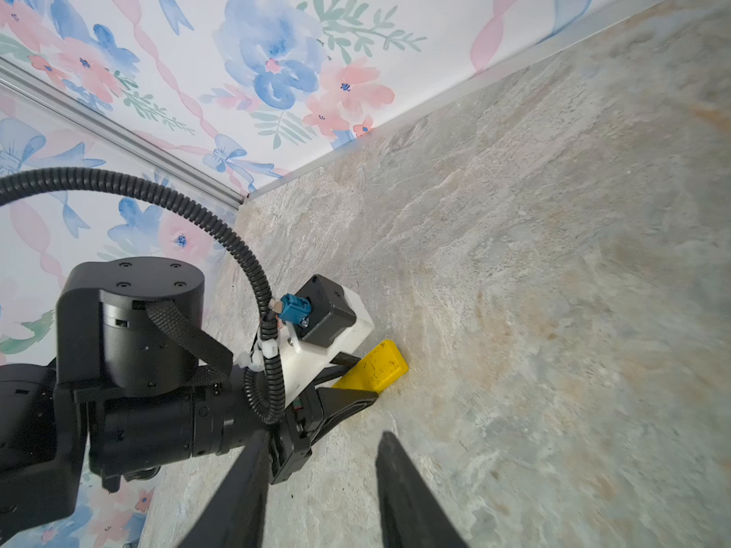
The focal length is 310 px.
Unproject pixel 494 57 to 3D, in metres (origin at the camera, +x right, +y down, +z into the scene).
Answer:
(0.132, -0.212, 0.343)

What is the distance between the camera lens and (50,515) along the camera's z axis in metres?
0.14

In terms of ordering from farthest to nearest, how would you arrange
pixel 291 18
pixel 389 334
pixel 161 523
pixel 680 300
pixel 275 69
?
pixel 161 523 > pixel 275 69 > pixel 291 18 > pixel 389 334 > pixel 680 300

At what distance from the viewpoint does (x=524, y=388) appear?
0.22m

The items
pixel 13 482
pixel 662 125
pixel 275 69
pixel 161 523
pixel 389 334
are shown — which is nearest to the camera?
pixel 13 482

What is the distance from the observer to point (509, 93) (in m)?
0.31

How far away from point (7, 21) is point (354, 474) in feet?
2.40

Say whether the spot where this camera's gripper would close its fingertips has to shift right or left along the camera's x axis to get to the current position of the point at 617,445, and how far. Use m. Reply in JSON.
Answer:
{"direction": "right", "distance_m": 0.149}

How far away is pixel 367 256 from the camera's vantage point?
0.36 meters

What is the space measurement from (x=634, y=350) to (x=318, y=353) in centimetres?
18.2

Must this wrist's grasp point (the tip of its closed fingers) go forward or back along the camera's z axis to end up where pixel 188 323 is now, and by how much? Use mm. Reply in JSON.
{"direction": "forward", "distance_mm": 59}

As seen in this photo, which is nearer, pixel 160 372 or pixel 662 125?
pixel 160 372

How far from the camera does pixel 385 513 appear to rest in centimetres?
8.3

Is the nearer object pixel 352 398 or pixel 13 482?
pixel 13 482

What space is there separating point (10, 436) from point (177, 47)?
0.46m

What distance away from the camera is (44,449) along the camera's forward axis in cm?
13.6

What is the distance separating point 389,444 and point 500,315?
188 millimetres

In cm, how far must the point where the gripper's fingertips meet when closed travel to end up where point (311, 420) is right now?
12.6

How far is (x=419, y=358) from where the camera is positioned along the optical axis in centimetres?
28.0

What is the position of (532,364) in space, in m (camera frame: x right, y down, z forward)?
(0.111, 0.057, 0.226)

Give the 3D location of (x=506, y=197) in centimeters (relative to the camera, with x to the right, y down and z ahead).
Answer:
(11.6, -6.0, 27.8)

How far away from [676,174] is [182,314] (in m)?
0.30

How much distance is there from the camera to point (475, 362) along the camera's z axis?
249 millimetres

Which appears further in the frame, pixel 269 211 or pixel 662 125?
pixel 269 211

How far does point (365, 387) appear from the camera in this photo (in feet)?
0.93

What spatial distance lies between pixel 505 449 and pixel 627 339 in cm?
9.6

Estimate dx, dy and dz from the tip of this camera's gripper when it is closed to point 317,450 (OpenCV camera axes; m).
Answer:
(-0.039, 0.122, 0.223)
